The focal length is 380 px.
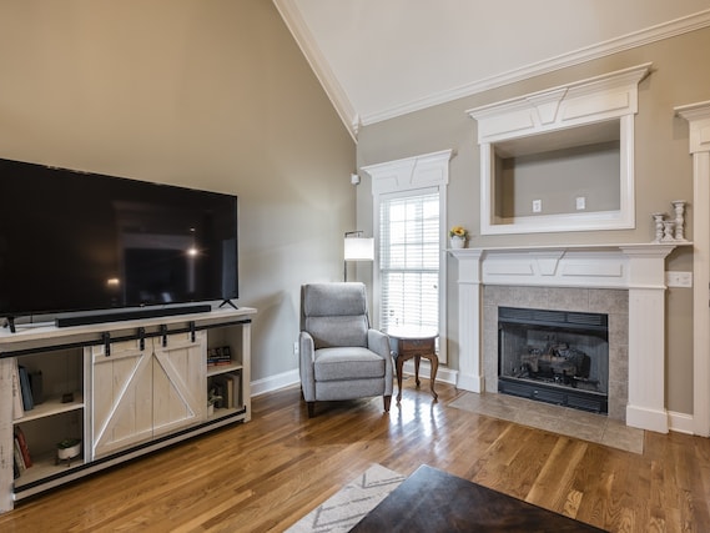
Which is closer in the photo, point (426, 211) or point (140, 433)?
point (140, 433)

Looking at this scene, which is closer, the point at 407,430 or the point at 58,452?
the point at 58,452

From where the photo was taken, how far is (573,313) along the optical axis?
3354 millimetres

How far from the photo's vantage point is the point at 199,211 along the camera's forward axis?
9.45 feet

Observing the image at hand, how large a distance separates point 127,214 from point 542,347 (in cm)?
371

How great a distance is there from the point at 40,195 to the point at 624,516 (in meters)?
3.53

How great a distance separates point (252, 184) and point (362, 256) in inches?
51.6

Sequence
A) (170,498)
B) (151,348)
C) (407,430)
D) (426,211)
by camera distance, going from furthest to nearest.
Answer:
1. (426,211)
2. (407,430)
3. (151,348)
4. (170,498)

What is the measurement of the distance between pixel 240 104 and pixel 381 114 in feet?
5.65

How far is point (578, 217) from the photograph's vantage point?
348cm

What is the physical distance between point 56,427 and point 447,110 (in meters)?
4.21

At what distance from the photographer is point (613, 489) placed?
2149 millimetres

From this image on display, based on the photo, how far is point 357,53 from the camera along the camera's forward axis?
4114 millimetres

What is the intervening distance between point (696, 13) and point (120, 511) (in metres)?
4.87

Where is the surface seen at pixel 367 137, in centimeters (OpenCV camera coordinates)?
(15, -157, 467)

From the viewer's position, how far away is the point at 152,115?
2.89 meters

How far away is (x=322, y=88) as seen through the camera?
4.32m

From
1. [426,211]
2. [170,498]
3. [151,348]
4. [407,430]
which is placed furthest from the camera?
[426,211]

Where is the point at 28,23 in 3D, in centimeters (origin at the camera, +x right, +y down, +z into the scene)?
(-199, -148, 229)

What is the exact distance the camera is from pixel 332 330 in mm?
3608

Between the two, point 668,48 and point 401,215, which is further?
point 401,215

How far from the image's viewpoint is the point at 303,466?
2.38 m

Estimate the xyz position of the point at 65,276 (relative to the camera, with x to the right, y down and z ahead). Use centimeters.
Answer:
(-170, 6, 222)
